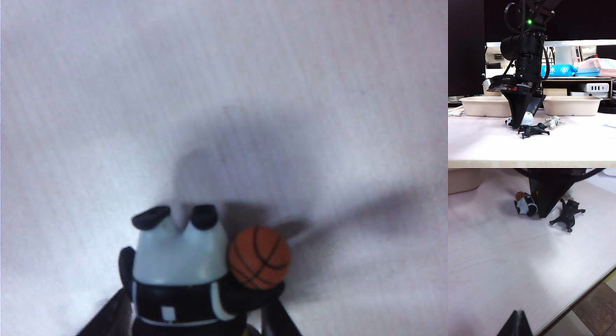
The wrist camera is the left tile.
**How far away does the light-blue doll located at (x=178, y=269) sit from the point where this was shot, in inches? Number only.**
3.1

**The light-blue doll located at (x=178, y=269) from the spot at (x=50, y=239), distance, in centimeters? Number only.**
5.8

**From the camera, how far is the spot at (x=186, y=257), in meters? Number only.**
0.079

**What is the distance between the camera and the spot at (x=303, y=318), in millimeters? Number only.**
108

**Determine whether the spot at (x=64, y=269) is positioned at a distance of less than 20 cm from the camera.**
Yes.

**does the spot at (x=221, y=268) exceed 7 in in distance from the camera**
No.

